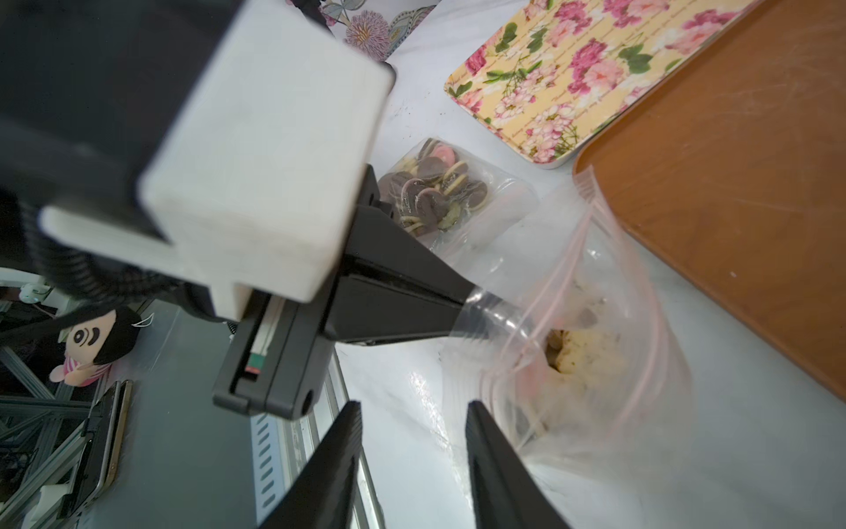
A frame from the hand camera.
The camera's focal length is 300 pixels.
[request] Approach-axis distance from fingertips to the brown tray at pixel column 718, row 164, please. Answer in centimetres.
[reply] Looks like 14.4 centimetres.
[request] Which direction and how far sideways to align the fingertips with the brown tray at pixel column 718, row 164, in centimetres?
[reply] It comes to 20.6 centimetres right.
